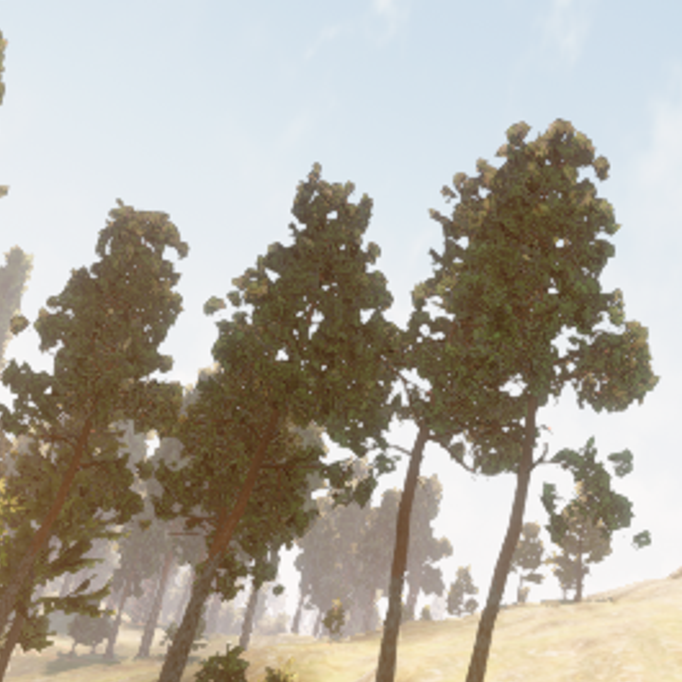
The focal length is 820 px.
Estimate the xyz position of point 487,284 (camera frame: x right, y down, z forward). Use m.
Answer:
(8.57, -3.15, 46.21)

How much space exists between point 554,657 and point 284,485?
858 inches

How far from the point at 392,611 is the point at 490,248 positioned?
1980 cm

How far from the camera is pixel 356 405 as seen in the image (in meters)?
41.8

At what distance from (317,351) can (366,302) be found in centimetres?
541

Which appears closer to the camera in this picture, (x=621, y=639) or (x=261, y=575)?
(x=261, y=575)

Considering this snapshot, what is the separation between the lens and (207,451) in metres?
46.9

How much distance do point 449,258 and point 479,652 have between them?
23.4 meters

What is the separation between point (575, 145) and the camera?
4669 centimetres

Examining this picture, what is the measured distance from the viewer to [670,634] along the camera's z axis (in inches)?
2079

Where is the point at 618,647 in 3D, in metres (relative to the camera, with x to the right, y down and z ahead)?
(18.18, 19.84, 51.35)

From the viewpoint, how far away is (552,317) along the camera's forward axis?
3844 centimetres

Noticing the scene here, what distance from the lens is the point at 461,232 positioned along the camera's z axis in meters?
50.1

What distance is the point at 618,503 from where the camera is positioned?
39294 millimetres

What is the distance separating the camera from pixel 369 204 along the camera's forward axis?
48646 millimetres

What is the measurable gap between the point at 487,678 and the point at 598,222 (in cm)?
2874

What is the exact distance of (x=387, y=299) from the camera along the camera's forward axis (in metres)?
47.6

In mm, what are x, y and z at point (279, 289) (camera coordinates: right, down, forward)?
(-2991, -2657, 44089)

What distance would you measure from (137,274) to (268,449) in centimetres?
1488
